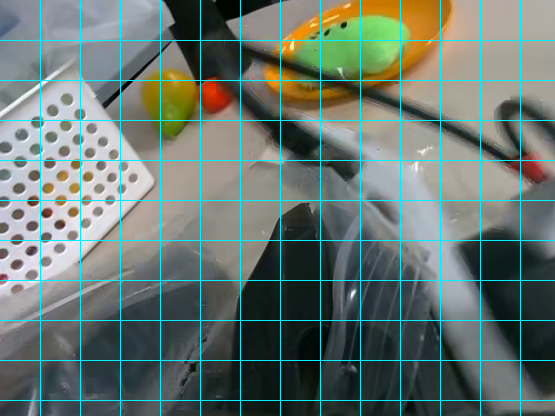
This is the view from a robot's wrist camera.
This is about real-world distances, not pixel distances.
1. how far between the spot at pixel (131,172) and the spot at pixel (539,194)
about 14.0 inches
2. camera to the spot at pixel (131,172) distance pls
about 15.4 inches
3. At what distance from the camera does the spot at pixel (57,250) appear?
about 14.1 inches
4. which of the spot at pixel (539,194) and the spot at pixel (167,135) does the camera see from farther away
the spot at pixel (167,135)
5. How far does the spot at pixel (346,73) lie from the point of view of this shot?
about 13.6 inches
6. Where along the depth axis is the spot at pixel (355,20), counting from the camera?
about 13.9 inches
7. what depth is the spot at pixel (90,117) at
about 13.9 inches
